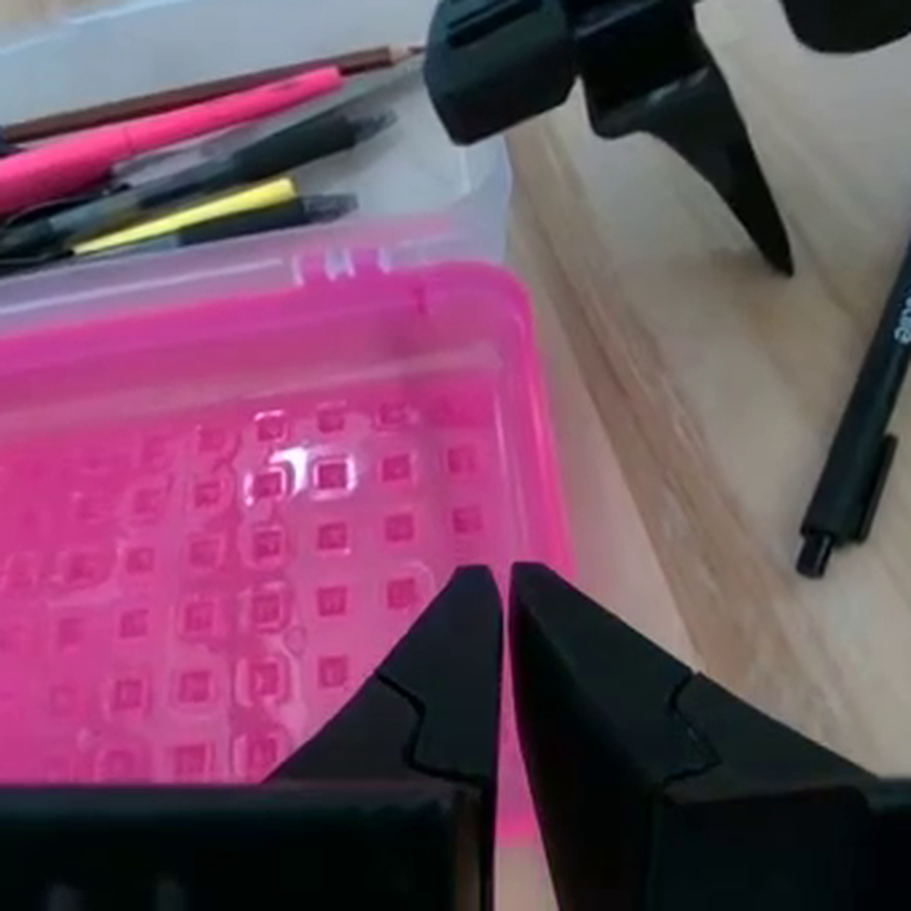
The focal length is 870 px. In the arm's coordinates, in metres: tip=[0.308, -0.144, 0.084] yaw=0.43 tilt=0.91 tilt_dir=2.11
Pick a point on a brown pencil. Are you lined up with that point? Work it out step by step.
Brown pencil: pixel (368, 59)
Spot straight below the gripper: (522, 751)
Error right in the picture: about -0.038 m
Error up in the picture: about 0.232 m
Picture right, in the arm's axes = (cos(yaw), sin(yaw)) = (cos(0.43), sin(0.43)) = (0.909, 0.417)
Picture up, in the arm's axes = (-sin(yaw), cos(yaw)) = (-0.417, 0.909)
Move = error right * picture right + error up * picture up = -0.038 * (0.909, 0.417) + 0.232 * (-0.417, 0.909) = (-0.131, 0.195) m
Goal = tip + move = (0.308, -0.144) + (-0.131, 0.195) = (0.177, 0.051) m
Distance to move = sqrt((-0.131)^2 + 0.195^2) = 0.235 m
Lined up (within 0.02 m)? 0.235 >= 0.02, so no
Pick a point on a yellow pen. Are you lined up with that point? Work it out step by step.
Yellow pen: pixel (275, 193)
Spot straight below the gripper: (522, 751)
Error right in the picture: about -0.067 m
Error up in the picture: about 0.170 m
Picture right, in the arm's axes = (cos(yaw), sin(yaw)) = (cos(0.43), sin(0.43)) = (0.909, 0.417)
Picture up, in the arm's axes = (-sin(yaw), cos(yaw)) = (-0.417, 0.909)
Move = error right * picture right + error up * picture up = -0.067 * (0.909, 0.417) + 0.170 * (-0.417, 0.909) = (-0.132, 0.127) m
Goal = tip + move = (0.308, -0.144) + (-0.132, 0.127) = (0.176, -0.017) m
Distance to move = sqrt((-0.132)^2 + 0.127^2) = 0.183 m
Lined up (within 0.02 m)? 0.183 >= 0.02, so no
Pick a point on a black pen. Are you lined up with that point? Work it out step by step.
Black pen: pixel (861, 454)
Spot straight below the gripper: (522, 751)
Error right in the picture: about 0.085 m
Error up in the picture: about 0.063 m
Picture right, in the arm's axes = (cos(yaw), sin(yaw)) = (cos(0.43), sin(0.43)) = (0.909, 0.417)
Picture up, in the arm's axes = (-sin(yaw), cos(yaw)) = (-0.417, 0.909)
Move = error right * picture right + error up * picture up = 0.085 * (0.909, 0.417) + 0.063 * (-0.417, 0.909) = (0.051, 0.093) m
Goal = tip + move = (0.308, -0.144) + (0.051, 0.093) = (0.359, -0.051) m
Distance to move = sqrt(0.051^2 + 0.093^2) = 0.106 m
Lined up (within 0.02 m)? 0.106 >= 0.02, so no
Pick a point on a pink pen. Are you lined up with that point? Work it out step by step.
Pink pen: pixel (62, 166)
Spot straight below the gripper: (522, 751)
Error right in the picture: about -0.140 m
Error up in the picture: about 0.187 m
Picture right, in the arm's axes = (cos(yaw), sin(yaw)) = (cos(0.43), sin(0.43)) = (0.909, 0.417)
Picture up, in the arm's axes = (-sin(yaw), cos(yaw)) = (-0.417, 0.909)
Move = error right * picture right + error up * picture up = -0.140 * (0.909, 0.417) + 0.187 * (-0.417, 0.909) = (-0.205, 0.112) m
Goal = tip + move = (0.308, -0.144) + (-0.205, 0.112) = (0.103, -0.032) m
Distance to move = sqrt((-0.205)^2 + 0.112^2) = 0.234 m
Lined up (within 0.02 m)? 0.234 >= 0.02, so no
